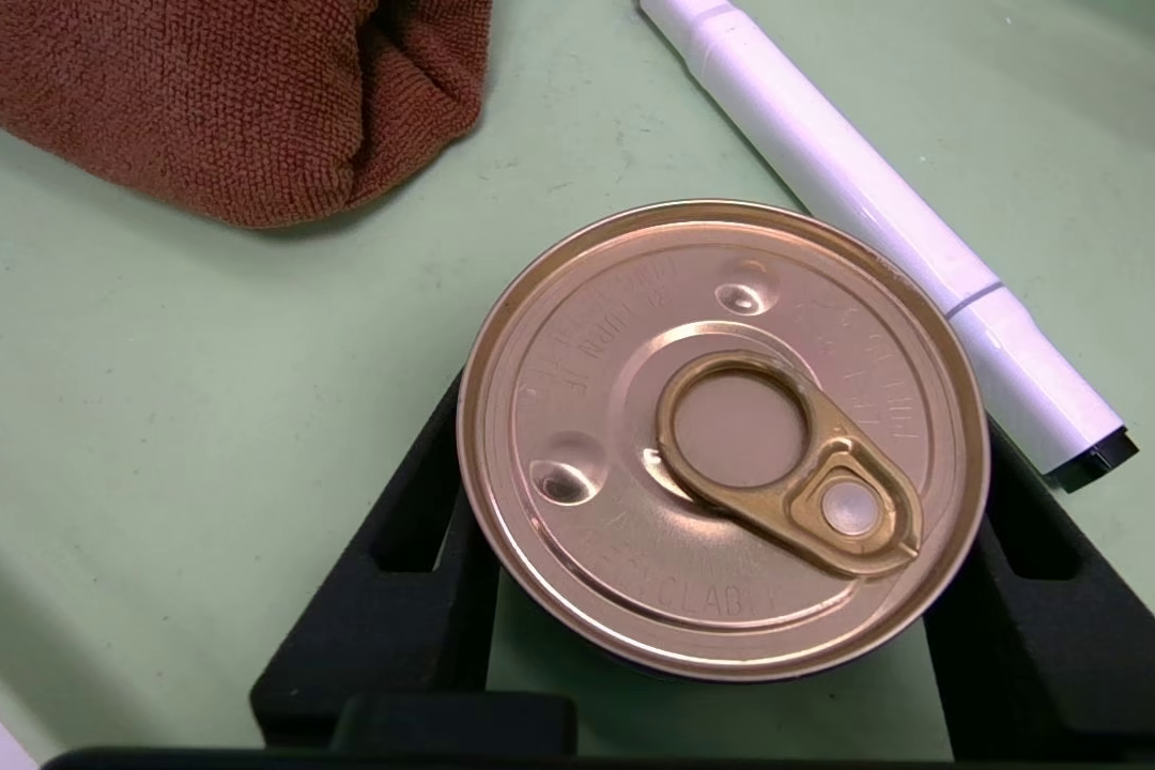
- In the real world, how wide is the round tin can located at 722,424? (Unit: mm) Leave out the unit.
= 66
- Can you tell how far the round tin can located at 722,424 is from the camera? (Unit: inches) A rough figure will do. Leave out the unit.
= 3
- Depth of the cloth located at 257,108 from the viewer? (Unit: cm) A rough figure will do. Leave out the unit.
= 11
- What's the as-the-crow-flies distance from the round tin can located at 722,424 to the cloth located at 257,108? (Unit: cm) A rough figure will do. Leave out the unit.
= 9
